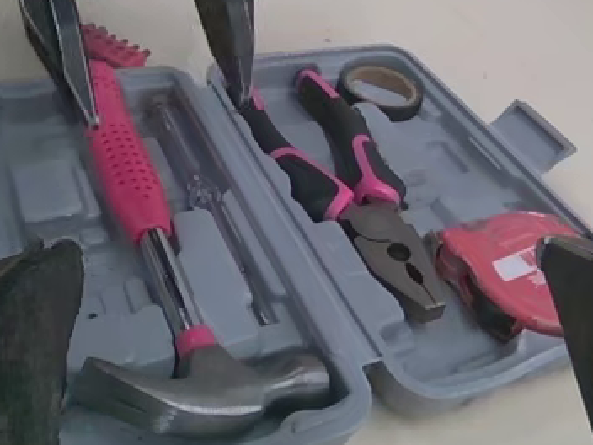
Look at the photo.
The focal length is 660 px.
does the camera sit more than 0.1 m from the point at x=17, y=127
Yep.
For the log: distance between the point at x=351, y=213 and the point at x=196, y=383?
Estimated: 0.101 m.
i need the depth for the point at x=196, y=383
Its depth is about 0.198 m.
Give me the depth of the point at x=53, y=417.
Somewhere near 0.084 m.
Say how far the point at x=110, y=88 is from the point at x=261, y=194.
0.083 m
As seen in the photo, which lies farther from the camera: the point at x=206, y=273 or the point at x=110, y=88?
It would be the point at x=110, y=88.
